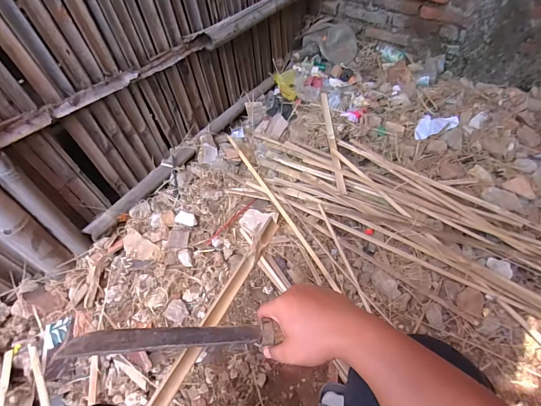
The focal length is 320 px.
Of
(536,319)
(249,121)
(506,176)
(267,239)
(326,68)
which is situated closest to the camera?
(267,239)

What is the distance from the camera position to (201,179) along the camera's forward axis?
3.570 feet

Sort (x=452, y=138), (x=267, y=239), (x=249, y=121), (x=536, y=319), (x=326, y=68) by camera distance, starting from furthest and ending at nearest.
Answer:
(x=326, y=68), (x=249, y=121), (x=452, y=138), (x=536, y=319), (x=267, y=239)

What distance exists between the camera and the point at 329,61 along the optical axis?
4.882ft

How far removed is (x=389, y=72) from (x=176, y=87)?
91.3cm

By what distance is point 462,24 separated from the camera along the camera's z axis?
4.138ft

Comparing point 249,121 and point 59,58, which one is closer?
point 59,58

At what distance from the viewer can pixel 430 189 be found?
0.961 meters

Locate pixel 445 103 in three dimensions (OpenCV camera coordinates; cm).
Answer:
(71.5, -40.7, 126.9)

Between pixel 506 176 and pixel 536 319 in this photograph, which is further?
pixel 506 176

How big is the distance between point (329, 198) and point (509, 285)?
1.685 feet

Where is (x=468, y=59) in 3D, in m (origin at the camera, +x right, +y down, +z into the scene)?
(0.851, -0.613, 1.325)

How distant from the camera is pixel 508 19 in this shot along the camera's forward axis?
3.885 feet

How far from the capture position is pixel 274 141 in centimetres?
116.3

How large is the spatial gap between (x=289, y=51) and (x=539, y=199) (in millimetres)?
1169

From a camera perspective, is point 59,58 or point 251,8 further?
point 251,8

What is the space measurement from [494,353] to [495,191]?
18.42 inches

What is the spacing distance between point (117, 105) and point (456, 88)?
51.58 inches

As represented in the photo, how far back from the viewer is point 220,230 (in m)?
0.969

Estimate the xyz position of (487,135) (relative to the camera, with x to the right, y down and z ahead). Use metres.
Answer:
(0.796, -0.246, 1.127)

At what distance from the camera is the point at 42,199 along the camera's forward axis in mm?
798

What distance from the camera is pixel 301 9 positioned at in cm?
149.9

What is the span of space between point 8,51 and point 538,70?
1740 millimetres
